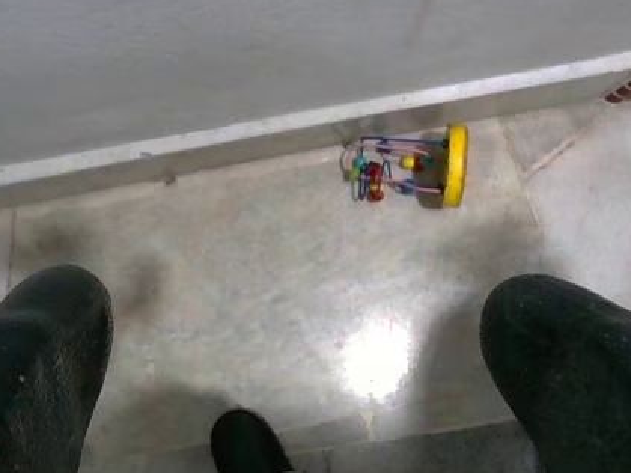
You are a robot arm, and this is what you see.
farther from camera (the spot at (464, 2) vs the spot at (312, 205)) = The spot at (312, 205).
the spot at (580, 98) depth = 71.6 cm.
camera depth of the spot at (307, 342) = 66.9 cm.
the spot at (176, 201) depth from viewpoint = 66.9 cm.
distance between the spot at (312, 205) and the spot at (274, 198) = 4.2 cm.
